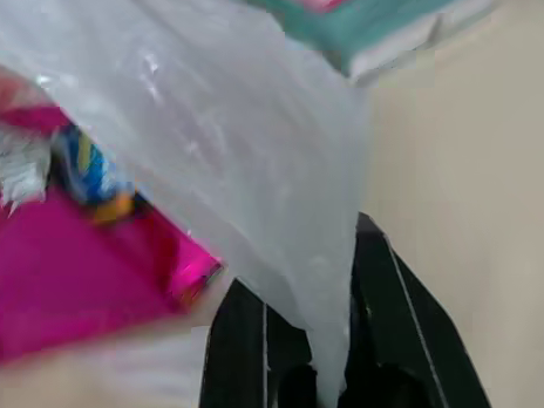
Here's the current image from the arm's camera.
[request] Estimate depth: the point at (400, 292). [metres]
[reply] Approx. 0.066 m
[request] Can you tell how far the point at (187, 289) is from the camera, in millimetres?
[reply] Approx. 185 mm
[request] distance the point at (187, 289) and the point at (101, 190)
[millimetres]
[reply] Approx. 54 mm
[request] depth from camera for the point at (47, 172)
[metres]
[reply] Approx. 0.186 m
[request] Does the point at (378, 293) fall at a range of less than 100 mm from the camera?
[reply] Yes
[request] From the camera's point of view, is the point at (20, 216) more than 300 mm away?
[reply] No
